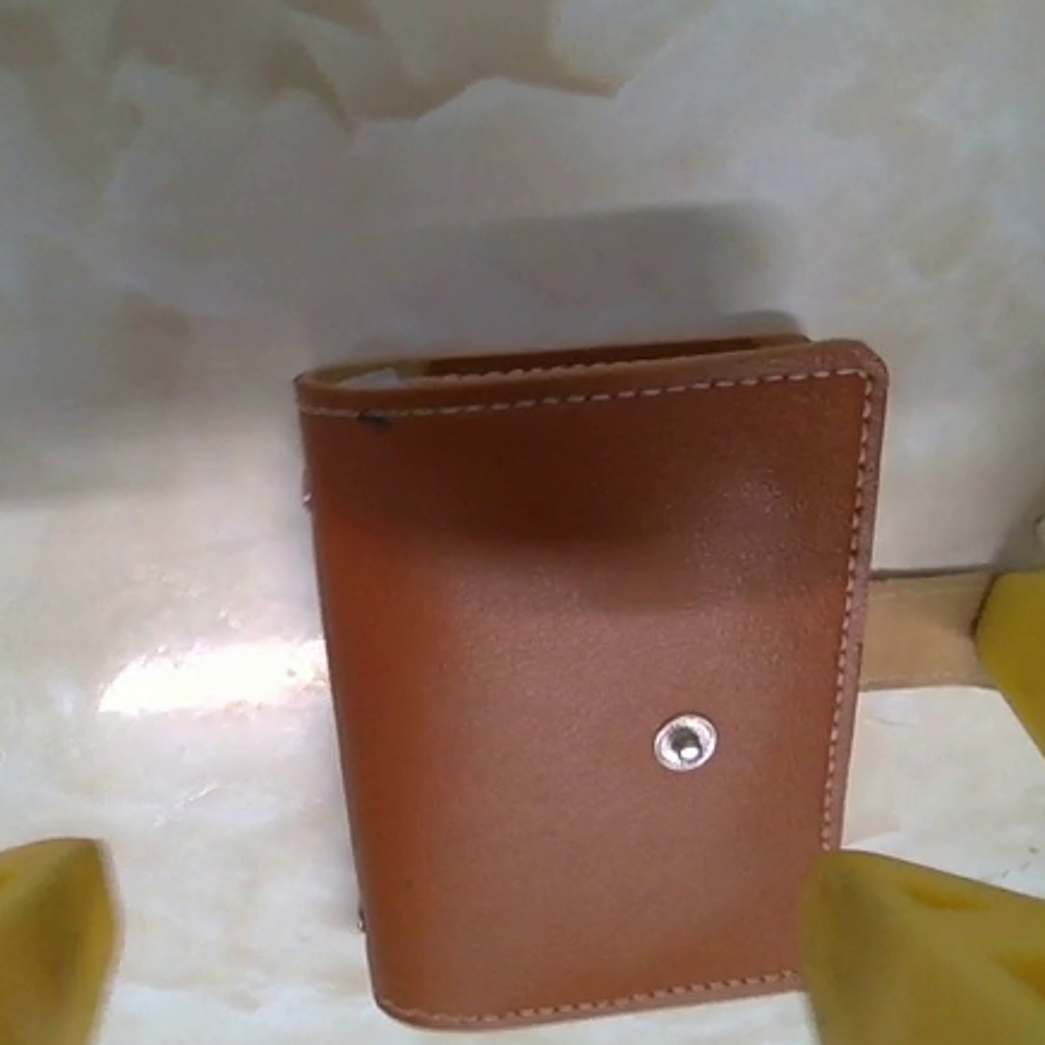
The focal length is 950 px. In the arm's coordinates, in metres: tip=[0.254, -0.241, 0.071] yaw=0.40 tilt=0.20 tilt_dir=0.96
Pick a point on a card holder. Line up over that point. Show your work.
Card holder: pixel (586, 708)
Spot straight below the gripper: (409, 705)
Gap right in the image ≈ 0.024 m
Gap up in the image ≈ -0.002 m
Image right, in the arm's axes = (cos(yaw), sin(yaw)) = (cos(0.40), sin(0.40)) = (0.921, 0.389)
Image up, in the arm's axes = (-sin(yaw), cos(yaw)) = (-0.389, 0.921)
Move = gap right · image right + gap up · image up = 0.024 · (0.921, 0.389) + (-0.002) · (-0.389, 0.921) = (0.023, 0.007) m
Target = tip + move = (0.254, -0.241) + (0.023, 0.007) = (0.277, -0.234) m
Length of the move = √(0.023² + 0.007²) = 0.024 m
Lined up already (within 0.02 m)? 0.024 ≥ 0.02, so no
